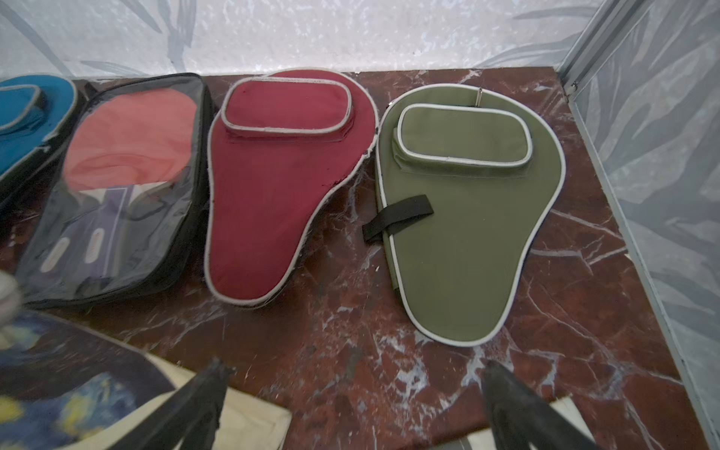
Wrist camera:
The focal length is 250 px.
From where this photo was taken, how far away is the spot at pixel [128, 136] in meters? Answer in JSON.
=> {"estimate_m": 0.310}
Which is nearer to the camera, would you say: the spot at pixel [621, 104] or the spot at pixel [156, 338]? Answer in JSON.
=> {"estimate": "spot at pixel [156, 338]"}
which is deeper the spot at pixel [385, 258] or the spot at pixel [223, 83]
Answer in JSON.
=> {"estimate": "spot at pixel [223, 83]"}
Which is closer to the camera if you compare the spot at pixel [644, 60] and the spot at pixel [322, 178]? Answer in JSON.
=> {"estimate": "spot at pixel [322, 178]"}
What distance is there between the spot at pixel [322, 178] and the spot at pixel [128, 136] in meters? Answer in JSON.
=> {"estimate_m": 0.260}
